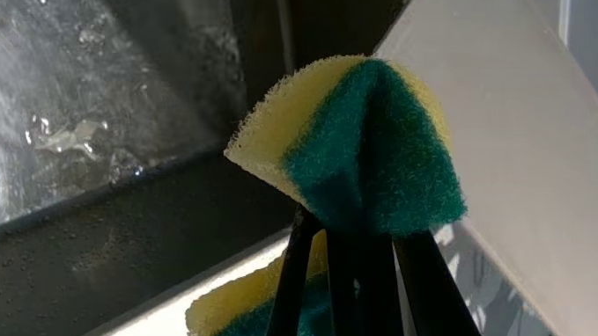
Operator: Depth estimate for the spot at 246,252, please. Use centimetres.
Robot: The camera is 45.5 cm from the spot at 246,252.
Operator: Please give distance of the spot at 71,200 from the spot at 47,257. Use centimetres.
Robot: 8.7 cm
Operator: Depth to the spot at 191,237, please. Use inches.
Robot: The depth is 19.4 in.
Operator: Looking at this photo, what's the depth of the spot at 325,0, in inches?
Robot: It's about 25.8 in away.
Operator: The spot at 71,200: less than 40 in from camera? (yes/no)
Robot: Yes
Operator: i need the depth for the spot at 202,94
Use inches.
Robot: Close to 25.3 in.
